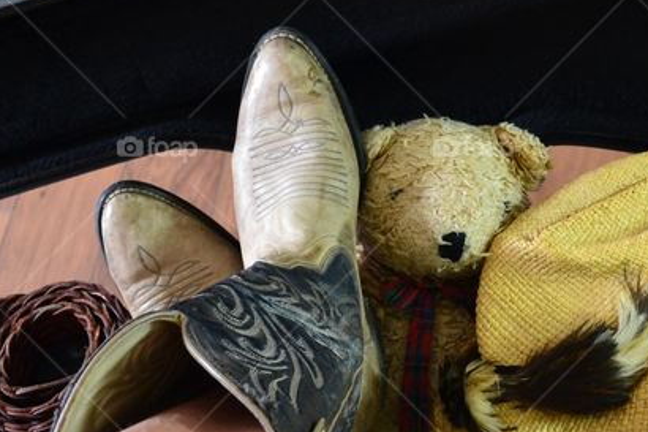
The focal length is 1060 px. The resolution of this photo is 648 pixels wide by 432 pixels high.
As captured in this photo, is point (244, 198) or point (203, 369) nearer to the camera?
point (203, 369)

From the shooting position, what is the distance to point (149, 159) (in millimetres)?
1232

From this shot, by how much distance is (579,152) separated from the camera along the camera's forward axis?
1147 millimetres

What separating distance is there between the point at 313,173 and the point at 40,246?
575 millimetres

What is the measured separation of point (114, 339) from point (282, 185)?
263 mm

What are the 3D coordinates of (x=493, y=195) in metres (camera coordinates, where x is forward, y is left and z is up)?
(0.74, -0.12, 0.01)

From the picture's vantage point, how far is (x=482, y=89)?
0.87 meters

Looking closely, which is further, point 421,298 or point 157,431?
point 421,298

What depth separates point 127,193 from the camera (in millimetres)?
803

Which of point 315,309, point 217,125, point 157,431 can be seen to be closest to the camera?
point 157,431

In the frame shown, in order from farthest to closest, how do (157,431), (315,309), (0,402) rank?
(0,402) → (315,309) → (157,431)

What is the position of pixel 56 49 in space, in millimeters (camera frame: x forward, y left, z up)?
(834, 202, 127)

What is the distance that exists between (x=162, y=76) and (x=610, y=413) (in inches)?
17.1

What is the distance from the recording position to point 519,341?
0.67 metres

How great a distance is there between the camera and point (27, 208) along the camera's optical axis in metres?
1.24

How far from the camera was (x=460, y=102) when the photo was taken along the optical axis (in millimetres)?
875

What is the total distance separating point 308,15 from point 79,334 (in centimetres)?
29

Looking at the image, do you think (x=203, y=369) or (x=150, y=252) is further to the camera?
(x=150, y=252)

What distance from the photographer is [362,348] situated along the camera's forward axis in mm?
638

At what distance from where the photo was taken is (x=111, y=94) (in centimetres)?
87

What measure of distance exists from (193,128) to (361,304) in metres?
0.26

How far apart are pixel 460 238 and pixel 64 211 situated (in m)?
0.64

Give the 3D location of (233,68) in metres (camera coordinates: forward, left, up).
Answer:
(0.86, 0.07, 0.12)
